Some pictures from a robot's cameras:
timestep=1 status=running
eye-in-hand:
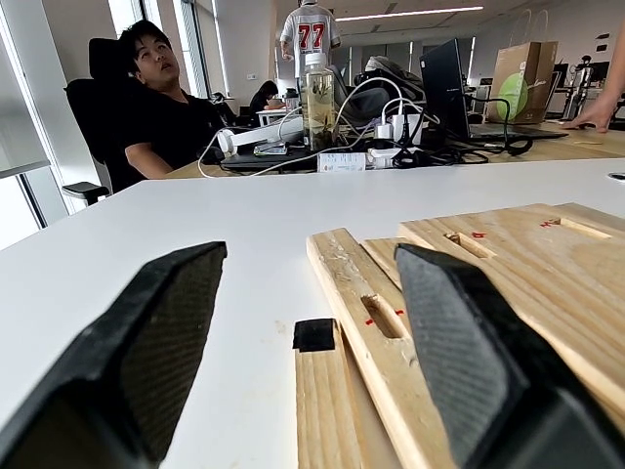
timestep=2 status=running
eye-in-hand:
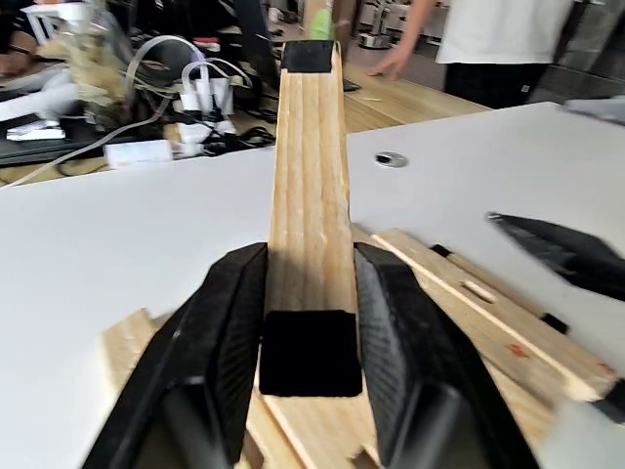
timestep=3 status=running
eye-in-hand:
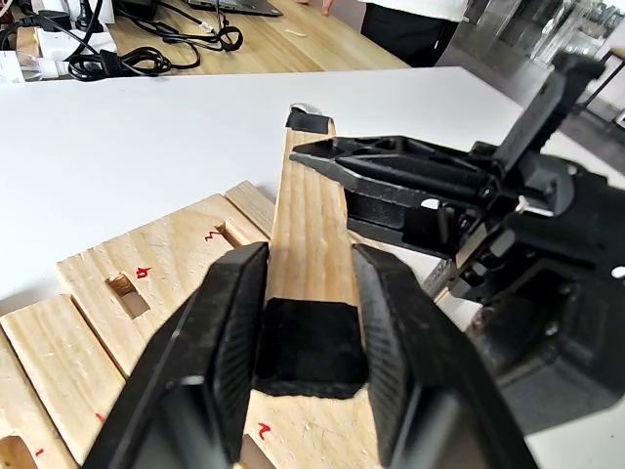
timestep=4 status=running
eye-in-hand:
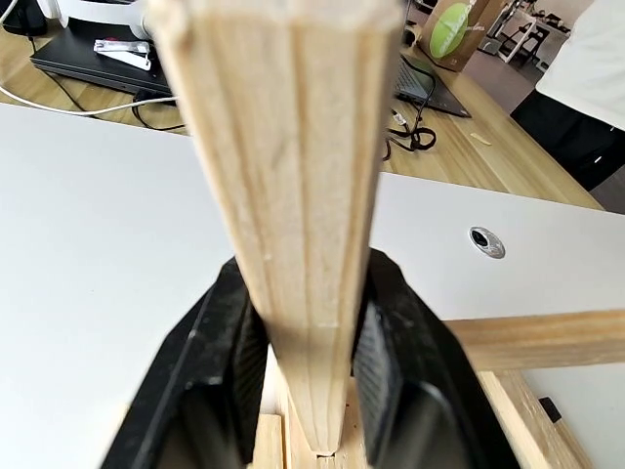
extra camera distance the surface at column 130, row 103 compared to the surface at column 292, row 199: 32.4 cm.
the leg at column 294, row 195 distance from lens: 4.9 cm.
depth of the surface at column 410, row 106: 62.5 cm.
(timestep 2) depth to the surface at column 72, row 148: 50.3 cm.
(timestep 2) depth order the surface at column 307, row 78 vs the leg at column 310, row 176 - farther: The surface at column 307, row 78.
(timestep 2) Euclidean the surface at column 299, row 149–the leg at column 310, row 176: 1.4 cm.
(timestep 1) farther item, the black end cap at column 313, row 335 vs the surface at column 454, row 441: The black end cap at column 313, row 335.
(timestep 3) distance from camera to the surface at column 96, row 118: 35.9 cm.
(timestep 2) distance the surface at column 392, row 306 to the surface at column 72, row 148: 63.4 cm.
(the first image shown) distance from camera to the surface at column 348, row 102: 65.3 cm.
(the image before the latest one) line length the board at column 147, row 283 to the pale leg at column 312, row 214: 15.9 cm.
